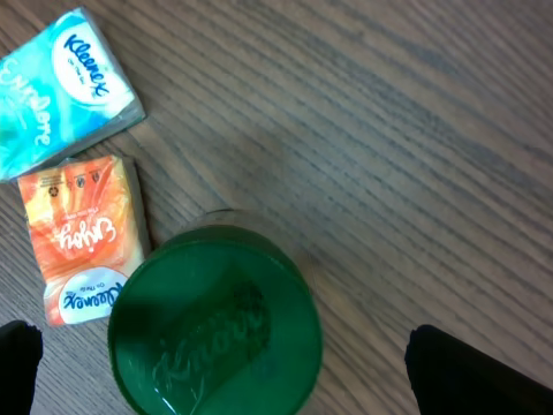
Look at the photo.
From the wrist cam's viewpoint, getting the tool on the teal-green tissue pack at (51,99) means going up.
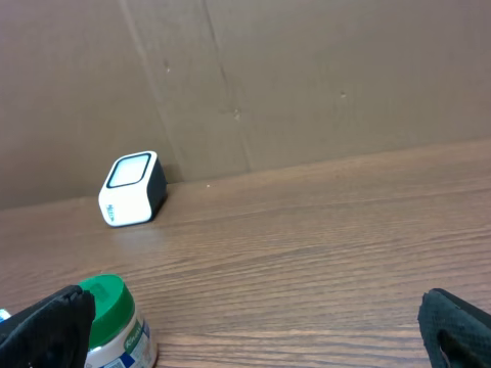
From the wrist cam's viewpoint, getting the tool on the green-lidded jar at (121,347) means going down.
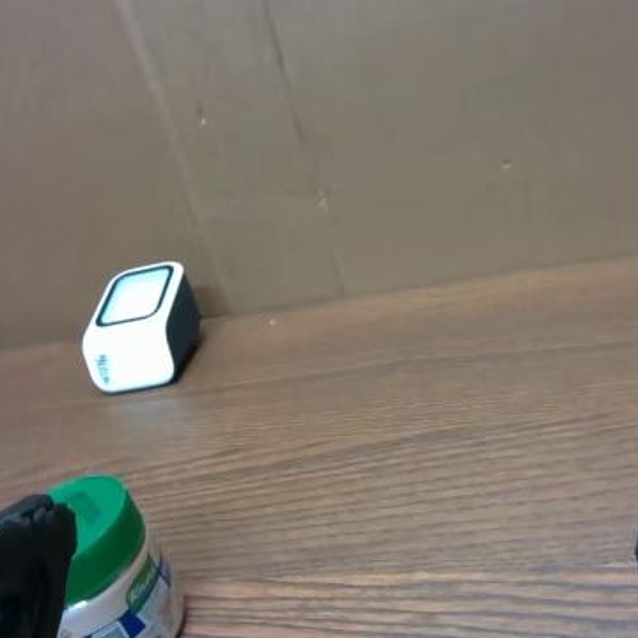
From the wrist cam's viewpoint, getting the tool on the green-lidded jar at (121,592) means going down.
